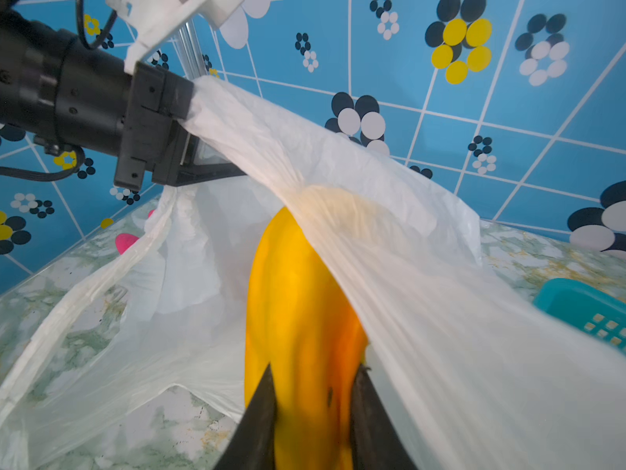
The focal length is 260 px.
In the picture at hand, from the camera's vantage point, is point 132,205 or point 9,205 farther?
point 132,205

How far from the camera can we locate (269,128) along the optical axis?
15.1cm

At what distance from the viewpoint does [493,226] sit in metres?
0.503

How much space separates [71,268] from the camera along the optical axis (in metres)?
0.498

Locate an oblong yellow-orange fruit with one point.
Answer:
[295,304]

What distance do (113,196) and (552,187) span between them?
0.926m

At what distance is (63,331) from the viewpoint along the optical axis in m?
0.160

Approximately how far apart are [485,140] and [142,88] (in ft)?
1.734

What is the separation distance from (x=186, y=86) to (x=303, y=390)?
0.157 m

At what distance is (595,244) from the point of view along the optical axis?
1.545 ft

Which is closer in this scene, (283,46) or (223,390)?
(223,390)

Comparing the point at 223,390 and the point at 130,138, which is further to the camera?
the point at 223,390

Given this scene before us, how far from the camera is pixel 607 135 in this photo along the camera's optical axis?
385mm

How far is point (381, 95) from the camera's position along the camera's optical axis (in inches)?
20.43

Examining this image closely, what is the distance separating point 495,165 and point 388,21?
1.013 feet

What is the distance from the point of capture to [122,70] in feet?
0.489

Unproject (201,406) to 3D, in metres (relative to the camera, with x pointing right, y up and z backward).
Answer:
(-0.136, -0.197, -0.324)

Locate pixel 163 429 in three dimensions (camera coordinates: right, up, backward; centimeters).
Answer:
(-17.5, -21.3, -31.1)
